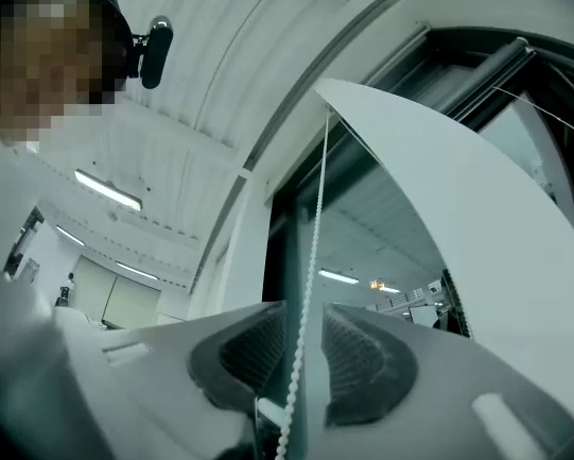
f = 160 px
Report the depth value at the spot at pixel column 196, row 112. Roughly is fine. 44 inches
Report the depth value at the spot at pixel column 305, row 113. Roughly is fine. 35 inches
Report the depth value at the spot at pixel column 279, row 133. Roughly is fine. 40 inches
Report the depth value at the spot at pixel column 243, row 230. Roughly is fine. 37 inches
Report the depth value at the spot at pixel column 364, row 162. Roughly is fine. 38 inches
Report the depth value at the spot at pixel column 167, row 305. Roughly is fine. 167 inches
